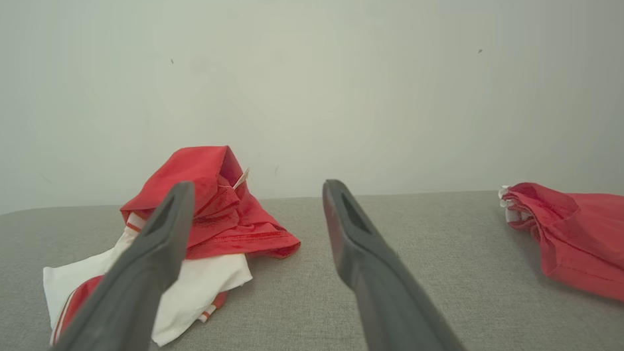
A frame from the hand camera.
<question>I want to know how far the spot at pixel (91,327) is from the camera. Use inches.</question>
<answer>2.2 in</answer>
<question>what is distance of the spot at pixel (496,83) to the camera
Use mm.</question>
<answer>613 mm</answer>
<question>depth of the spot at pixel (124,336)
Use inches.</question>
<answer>2.2 in</answer>
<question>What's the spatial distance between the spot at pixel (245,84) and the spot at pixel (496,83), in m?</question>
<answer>0.455 m</answer>
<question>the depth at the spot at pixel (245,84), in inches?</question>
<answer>24.9 in</answer>
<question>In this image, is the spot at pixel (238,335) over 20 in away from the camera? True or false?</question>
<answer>false</answer>
